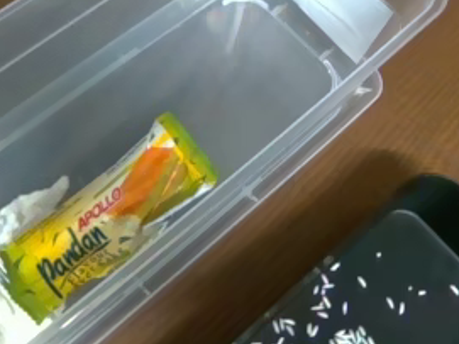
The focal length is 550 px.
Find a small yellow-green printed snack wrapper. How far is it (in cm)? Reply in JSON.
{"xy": [90, 236], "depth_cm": 30.3}
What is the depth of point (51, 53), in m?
0.304
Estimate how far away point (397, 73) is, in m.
0.375
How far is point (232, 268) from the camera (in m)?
0.319
